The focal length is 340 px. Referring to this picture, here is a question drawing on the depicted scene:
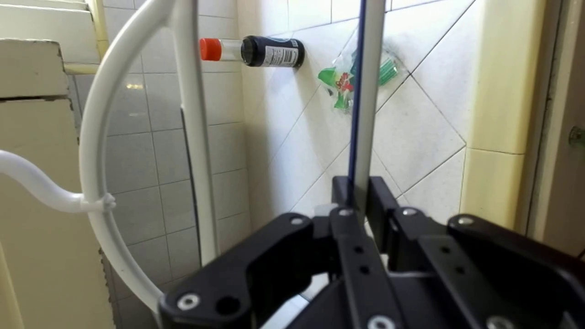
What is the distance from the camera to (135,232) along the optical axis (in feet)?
2.125

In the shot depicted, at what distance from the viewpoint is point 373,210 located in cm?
15.5

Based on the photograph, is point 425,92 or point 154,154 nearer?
point 425,92

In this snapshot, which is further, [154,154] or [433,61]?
[154,154]

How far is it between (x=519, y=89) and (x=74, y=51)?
2.080ft

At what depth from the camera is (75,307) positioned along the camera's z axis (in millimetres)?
334

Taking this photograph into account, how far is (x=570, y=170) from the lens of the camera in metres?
0.361

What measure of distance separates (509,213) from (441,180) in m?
0.077

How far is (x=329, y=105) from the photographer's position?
523 millimetres

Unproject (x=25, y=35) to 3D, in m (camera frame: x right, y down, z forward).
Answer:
(-0.412, -0.199, 0.514)

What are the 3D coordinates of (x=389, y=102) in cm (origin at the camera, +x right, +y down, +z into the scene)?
(12.3, -8.2, 43.4)

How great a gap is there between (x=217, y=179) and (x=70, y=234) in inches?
16.89

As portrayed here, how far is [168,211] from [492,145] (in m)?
0.579

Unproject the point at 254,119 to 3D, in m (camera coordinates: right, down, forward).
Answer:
(-0.086, -0.098, 0.717)

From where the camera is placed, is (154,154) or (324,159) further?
(154,154)

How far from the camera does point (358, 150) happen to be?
148mm

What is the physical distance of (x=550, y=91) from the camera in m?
0.319

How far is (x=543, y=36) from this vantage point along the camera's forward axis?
29.4 cm

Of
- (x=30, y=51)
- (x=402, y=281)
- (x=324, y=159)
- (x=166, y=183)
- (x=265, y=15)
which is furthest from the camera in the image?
(x=166, y=183)

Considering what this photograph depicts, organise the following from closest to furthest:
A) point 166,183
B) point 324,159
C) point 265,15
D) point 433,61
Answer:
point 433,61 < point 324,159 < point 265,15 < point 166,183

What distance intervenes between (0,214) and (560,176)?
534mm

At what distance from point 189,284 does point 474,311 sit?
0.069m

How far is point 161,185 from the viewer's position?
2.172 ft
